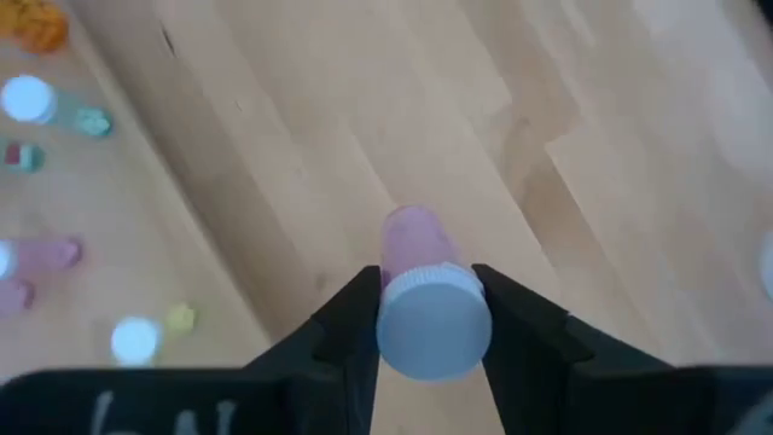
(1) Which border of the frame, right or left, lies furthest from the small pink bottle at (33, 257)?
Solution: Right.
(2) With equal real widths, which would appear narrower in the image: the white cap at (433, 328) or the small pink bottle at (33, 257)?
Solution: The small pink bottle.
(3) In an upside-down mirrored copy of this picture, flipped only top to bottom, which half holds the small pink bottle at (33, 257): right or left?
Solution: Left.
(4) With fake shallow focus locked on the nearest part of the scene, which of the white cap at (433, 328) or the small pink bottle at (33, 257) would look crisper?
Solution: The white cap.
